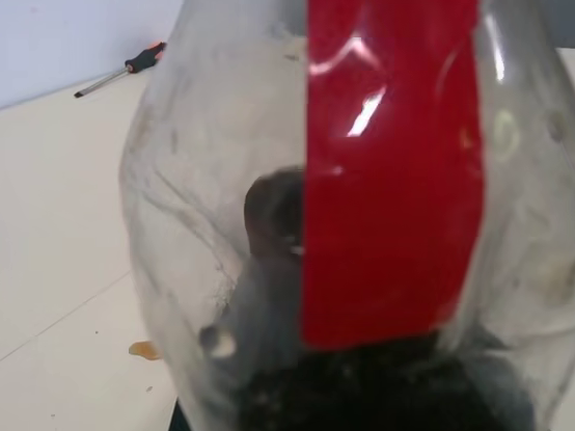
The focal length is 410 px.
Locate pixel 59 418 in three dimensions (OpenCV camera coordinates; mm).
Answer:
(-103, 92, 186)

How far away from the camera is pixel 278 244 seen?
0.15 m

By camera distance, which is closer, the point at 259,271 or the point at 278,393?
the point at 278,393

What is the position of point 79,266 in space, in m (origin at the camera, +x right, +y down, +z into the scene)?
(-0.137, 0.033, 0.272)

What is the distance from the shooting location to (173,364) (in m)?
0.14

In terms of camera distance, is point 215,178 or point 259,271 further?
point 215,178

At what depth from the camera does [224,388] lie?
110 millimetres

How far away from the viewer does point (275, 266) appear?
0.14 metres

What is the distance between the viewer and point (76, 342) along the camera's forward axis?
220 millimetres

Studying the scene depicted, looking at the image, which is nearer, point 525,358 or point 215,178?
point 525,358

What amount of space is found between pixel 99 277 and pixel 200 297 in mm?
146

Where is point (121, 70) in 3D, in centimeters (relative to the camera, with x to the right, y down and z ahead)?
(-26.7, -23.6, 67.0)

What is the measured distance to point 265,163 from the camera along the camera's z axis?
0.20 m

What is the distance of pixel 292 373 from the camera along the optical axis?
0.301ft

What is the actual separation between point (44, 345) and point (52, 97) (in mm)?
478

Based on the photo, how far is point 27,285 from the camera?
26.0 centimetres

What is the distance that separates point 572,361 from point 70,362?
0.726 ft

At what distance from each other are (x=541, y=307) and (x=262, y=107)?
0.559 feet

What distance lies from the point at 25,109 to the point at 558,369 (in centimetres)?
63.4

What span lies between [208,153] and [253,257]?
0.366 ft

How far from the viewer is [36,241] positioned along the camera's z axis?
29.9 centimetres

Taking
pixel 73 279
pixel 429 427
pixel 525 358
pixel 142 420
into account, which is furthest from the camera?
pixel 73 279

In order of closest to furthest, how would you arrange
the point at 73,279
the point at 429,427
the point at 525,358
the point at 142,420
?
1. the point at 429,427
2. the point at 525,358
3. the point at 142,420
4. the point at 73,279
